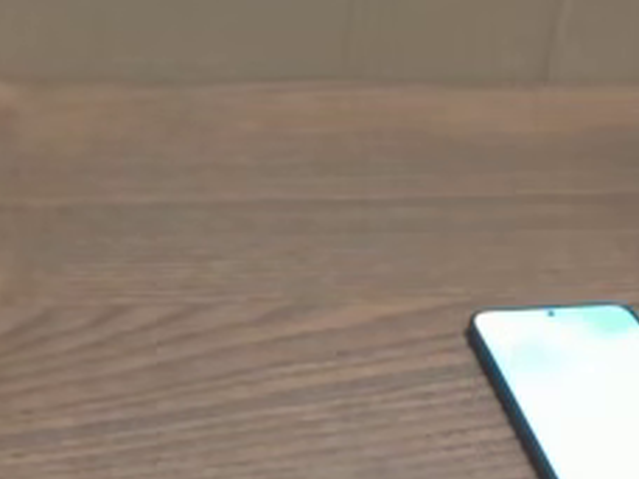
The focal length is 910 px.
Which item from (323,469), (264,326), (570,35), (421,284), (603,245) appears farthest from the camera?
(570,35)

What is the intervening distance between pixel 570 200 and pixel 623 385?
16.4 centimetres

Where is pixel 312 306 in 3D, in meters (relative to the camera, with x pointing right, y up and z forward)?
(-0.004, -0.030, 0.412)

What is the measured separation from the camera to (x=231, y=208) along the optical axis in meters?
0.48

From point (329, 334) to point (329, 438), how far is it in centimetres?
6.1

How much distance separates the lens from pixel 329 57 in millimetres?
630

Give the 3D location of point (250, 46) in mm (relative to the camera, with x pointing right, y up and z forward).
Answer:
(-48, 132, 615)

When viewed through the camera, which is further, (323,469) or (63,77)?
(63,77)

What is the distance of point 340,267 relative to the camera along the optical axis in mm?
440

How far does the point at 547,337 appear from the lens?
15.49 inches

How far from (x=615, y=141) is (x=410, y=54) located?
0.492ft

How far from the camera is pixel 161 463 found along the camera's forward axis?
0.33 metres

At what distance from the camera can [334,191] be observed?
50.1 centimetres

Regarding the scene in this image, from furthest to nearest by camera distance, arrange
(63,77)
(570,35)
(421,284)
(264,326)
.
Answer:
1. (570,35)
2. (63,77)
3. (421,284)
4. (264,326)

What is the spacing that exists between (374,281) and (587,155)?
0.20m

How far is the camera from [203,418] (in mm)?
346

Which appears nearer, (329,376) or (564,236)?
(329,376)

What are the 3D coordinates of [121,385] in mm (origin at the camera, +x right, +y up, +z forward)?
(-78, -57, 356)

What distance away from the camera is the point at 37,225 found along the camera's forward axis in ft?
1.47

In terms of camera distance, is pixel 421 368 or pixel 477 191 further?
pixel 477 191

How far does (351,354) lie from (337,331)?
1.6 cm

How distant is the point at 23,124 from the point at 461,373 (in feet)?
1.02

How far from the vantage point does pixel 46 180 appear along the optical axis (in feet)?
1.59
